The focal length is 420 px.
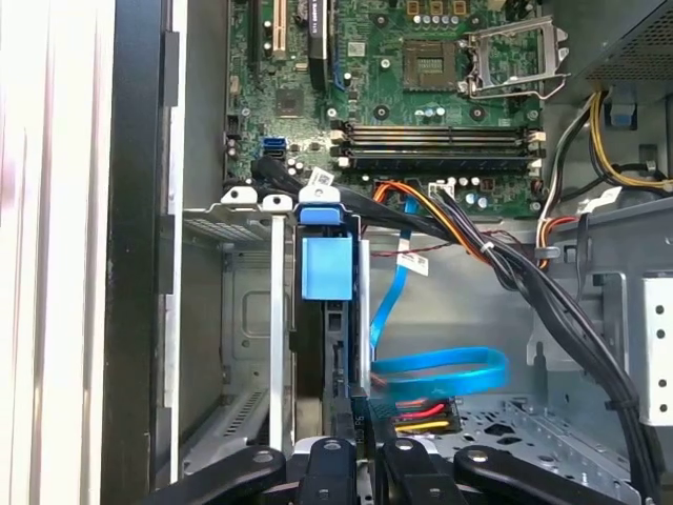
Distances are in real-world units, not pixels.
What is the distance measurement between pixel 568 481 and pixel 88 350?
342 mm

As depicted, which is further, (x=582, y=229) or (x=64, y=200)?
(x=64, y=200)

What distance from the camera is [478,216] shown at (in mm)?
322

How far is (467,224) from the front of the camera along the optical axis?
266mm

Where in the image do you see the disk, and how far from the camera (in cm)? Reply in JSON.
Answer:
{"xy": [315, 358], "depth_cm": 18.0}

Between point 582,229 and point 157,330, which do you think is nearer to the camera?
point 157,330

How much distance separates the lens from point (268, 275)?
33.1 centimetres

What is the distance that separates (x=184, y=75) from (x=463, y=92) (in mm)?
229

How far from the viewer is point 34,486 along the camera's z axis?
32.3cm

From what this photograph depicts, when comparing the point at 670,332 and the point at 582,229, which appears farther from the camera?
the point at 582,229

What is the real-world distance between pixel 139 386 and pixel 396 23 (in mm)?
315

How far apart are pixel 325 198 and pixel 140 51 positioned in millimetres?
94

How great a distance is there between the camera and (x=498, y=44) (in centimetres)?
32.5

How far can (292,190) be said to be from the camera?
0.260m

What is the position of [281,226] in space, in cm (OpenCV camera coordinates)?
(-2.3, -1.4, 18.0)

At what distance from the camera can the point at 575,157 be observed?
329mm

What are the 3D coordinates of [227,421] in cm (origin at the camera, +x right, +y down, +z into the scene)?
(-6.3, 9.5, 24.3)

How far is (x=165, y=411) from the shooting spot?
16.3 centimetres

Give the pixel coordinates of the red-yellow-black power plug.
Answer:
(423,413)
